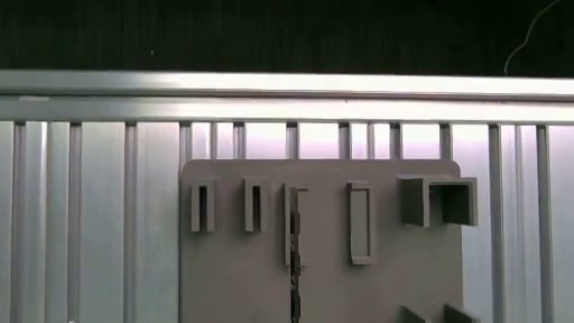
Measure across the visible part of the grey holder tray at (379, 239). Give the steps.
Real size ≈ 20.7 cm
Edges: (181, 280), (461, 280)
Size in pixels = 461 - 181 = 280 px
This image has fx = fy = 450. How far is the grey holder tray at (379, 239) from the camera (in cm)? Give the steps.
Depth = focal length × real size / size in pixels = 450 × 20.7 / 280 = 33.3 cm
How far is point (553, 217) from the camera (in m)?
0.345
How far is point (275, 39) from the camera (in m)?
1.160
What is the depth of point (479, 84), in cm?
34.4
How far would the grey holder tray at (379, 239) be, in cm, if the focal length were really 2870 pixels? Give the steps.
Depth = focal length × real size / size in pixels = 2870 × 20.7 / 280 = 212.2 cm
